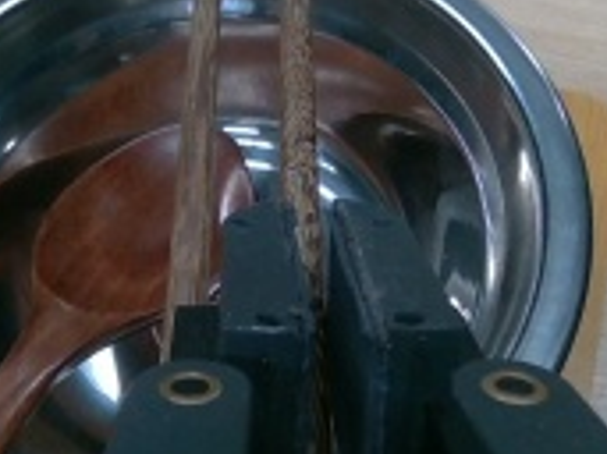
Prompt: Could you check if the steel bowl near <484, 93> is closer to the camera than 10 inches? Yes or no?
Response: yes

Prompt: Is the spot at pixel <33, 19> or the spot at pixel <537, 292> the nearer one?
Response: Of the spot at pixel <33, 19> and the spot at pixel <537, 292>, the shallower in depth is the spot at pixel <537, 292>.

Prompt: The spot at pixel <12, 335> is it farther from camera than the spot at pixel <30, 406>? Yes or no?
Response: yes

